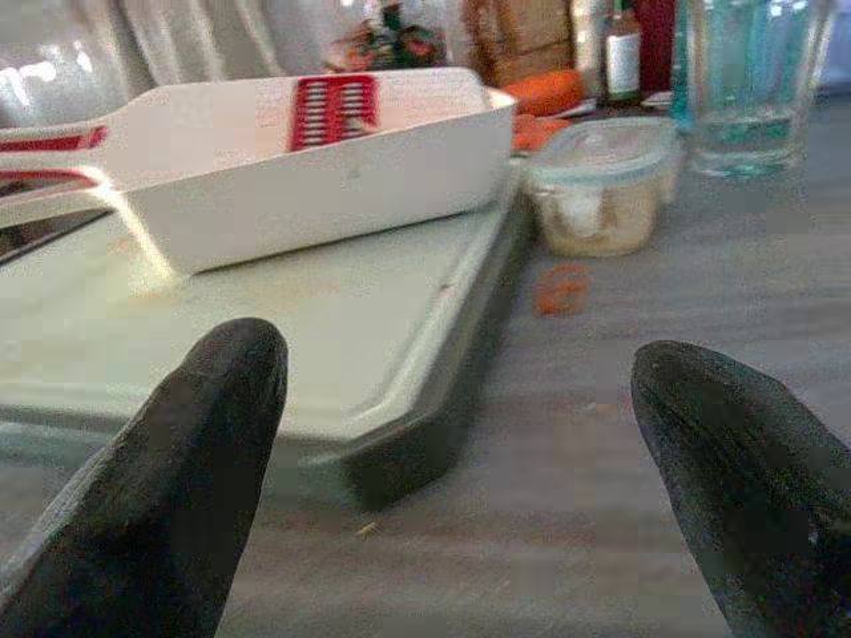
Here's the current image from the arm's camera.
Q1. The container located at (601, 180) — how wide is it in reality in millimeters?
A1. 65mm

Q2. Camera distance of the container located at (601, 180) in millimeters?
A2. 230mm

